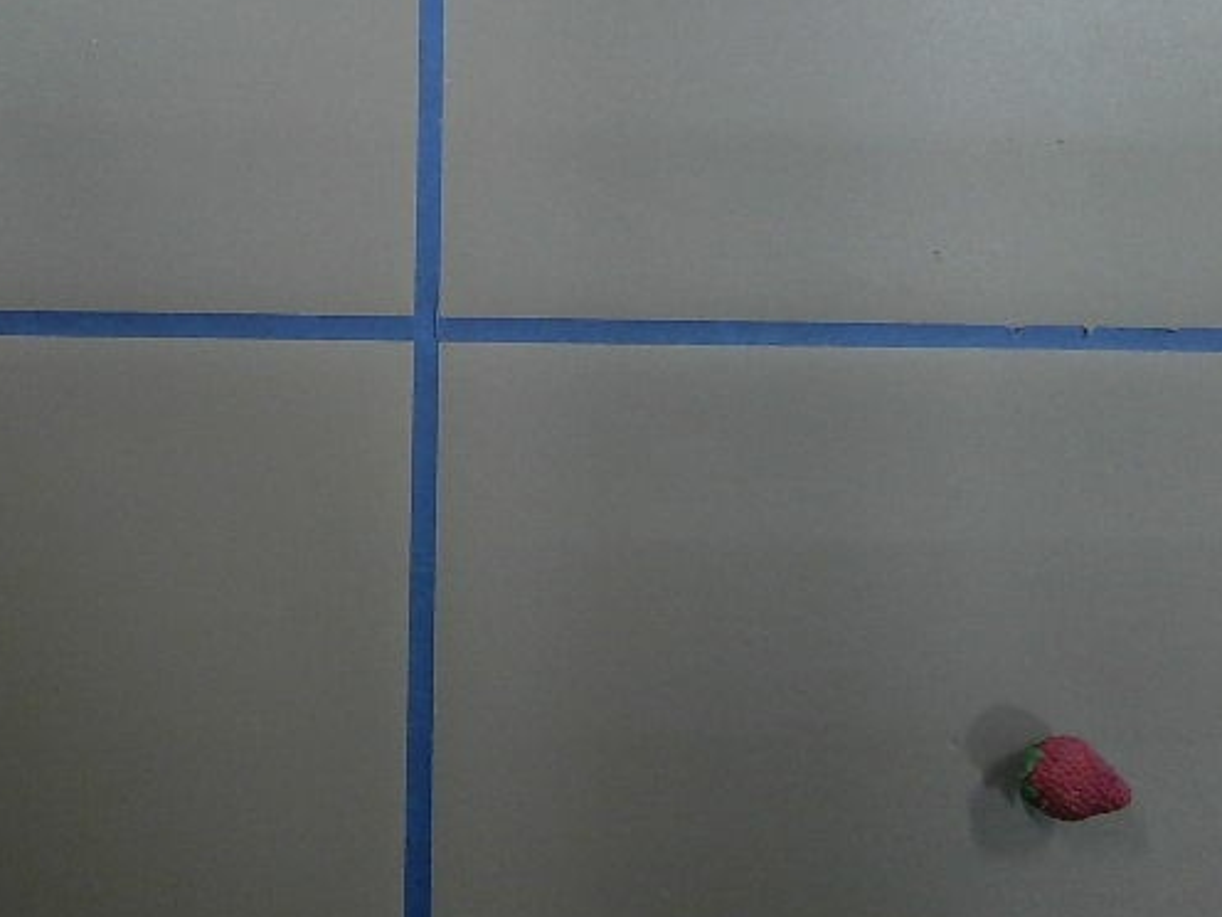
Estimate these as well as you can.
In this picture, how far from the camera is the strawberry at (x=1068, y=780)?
41.5 cm, roughly.

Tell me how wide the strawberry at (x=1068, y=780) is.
Probably around 3.4 cm.

